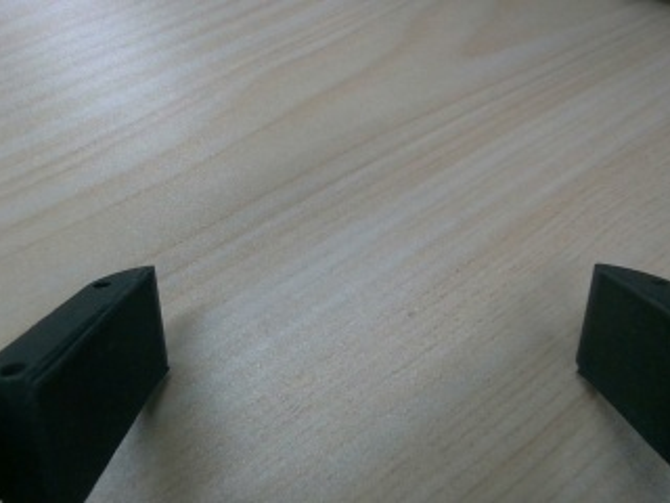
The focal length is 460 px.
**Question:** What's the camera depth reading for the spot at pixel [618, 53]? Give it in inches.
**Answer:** About 5.8 in.

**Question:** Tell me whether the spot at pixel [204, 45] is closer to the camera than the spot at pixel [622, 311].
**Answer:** no

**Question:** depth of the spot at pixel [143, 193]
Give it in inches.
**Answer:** The spot at pixel [143, 193] sits about 4.8 in away.

